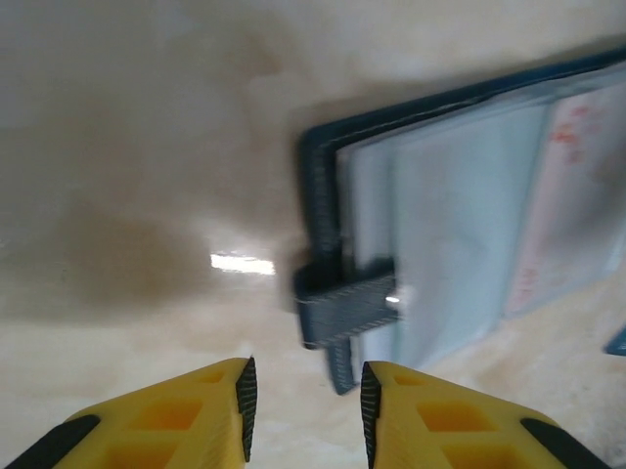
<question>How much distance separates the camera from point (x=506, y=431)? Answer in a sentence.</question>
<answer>Point (x=506, y=431) appears at a camera distance of 0.060 m.</answer>
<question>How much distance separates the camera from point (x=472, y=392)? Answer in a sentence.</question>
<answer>Point (x=472, y=392) appears at a camera distance of 0.072 m.</answer>
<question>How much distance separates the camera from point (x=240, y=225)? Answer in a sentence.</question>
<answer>Point (x=240, y=225) appears at a camera distance of 0.100 m.</answer>
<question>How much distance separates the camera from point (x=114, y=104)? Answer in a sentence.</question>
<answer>Point (x=114, y=104) appears at a camera distance of 0.076 m.</answer>
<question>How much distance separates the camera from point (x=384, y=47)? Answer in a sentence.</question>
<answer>Point (x=384, y=47) appears at a camera distance of 0.093 m.</answer>
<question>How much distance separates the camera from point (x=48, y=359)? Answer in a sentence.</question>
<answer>Point (x=48, y=359) appears at a camera distance of 0.096 m.</answer>
